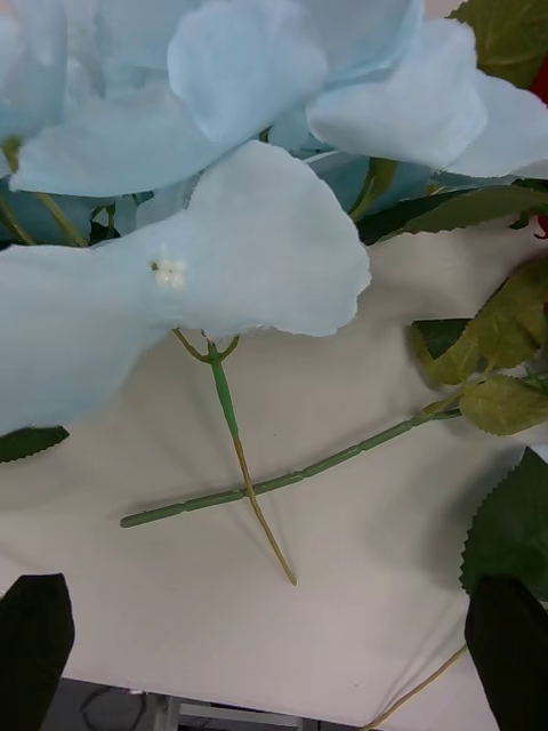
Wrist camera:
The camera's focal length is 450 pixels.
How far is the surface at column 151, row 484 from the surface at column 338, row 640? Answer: 17.5 cm
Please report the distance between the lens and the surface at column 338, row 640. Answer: 29.5 cm
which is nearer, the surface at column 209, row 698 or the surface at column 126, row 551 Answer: the surface at column 126, row 551
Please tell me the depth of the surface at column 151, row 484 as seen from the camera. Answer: 22.8 cm
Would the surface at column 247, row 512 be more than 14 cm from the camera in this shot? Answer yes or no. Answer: yes
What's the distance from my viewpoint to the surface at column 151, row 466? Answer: 22.5 cm
